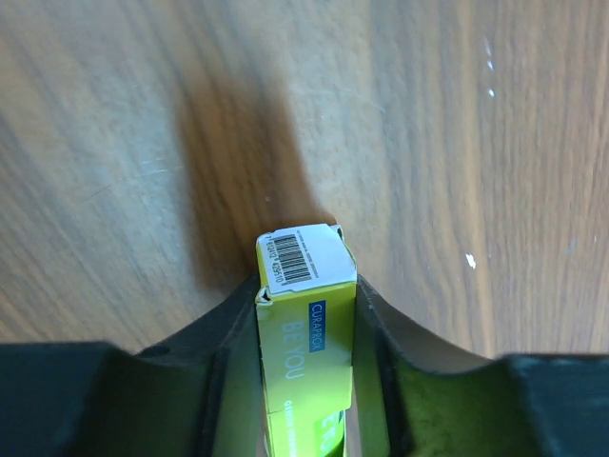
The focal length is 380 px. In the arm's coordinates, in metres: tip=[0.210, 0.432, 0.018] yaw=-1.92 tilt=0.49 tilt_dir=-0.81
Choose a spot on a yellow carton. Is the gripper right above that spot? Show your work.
Yellow carton: at (305, 300)
Going straight down, the gripper lands at: (308, 279)
Error right in the image: about -0.008 m
Error up in the image: about 0.014 m, after correcting for the viewing angle (in raw pixels, the point is below the landing spot)
Image right, in the arm's axes = (cos(yaw), sin(yaw)) = (cos(-1.92), sin(-1.92)) = (-0.342, -0.940)
Image up, in the arm's axes = (-sin(yaw), cos(yaw)) = (0.940, -0.342)
Move = error right * image right + error up * image up = -0.008 * (-0.342, -0.940) + 0.014 * (0.940, -0.342) = (0.016, 0.003) m
Target = tip + move = (0.210, 0.432) + (0.016, 0.003) = (0.226, 0.435) m
Distance to move = sqrt(0.016^2 + 0.003^2) = 0.016 m
Lined up (within 0.02 m)? 0.016 < 0.02, so yes
